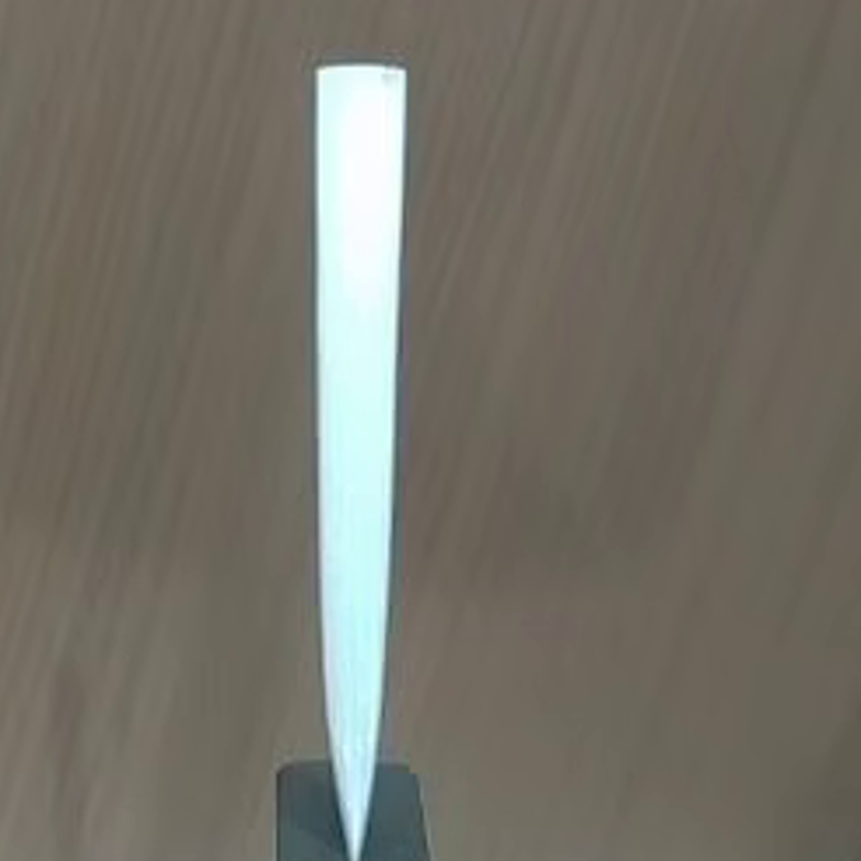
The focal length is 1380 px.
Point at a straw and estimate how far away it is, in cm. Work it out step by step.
Position in the image: (358, 428)
Edges: (360, 64), (360, 855)
Size in pixels = 855 - 64 = 791 px
Actual size ≈ 9.1 cm
Distance from the camera = focal length × actual size / size in pixels = 1380 × 9.1 / 791 = 15.9 cm
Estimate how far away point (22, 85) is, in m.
0.307
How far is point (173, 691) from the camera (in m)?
0.396
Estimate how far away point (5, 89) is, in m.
0.305
